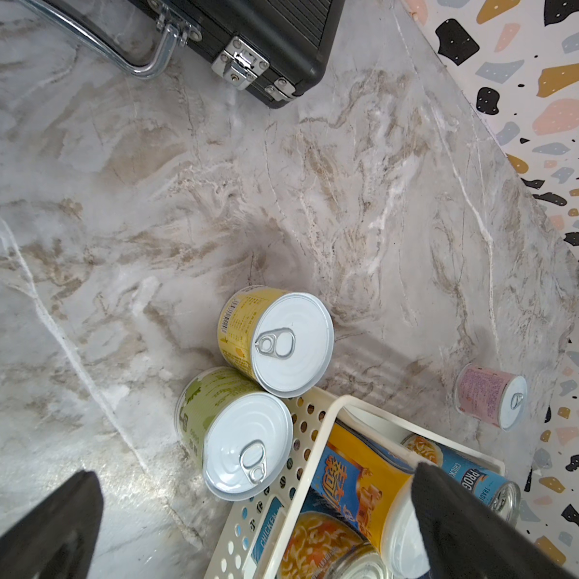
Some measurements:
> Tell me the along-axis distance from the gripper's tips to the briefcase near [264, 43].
19.0 cm
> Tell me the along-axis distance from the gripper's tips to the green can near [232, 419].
10.3 cm
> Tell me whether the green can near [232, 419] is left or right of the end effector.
left
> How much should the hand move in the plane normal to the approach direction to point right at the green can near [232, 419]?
left 1.7 cm / down 8.0 cm
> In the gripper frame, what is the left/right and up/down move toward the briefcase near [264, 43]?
right 0.5 cm / up 13.2 cm
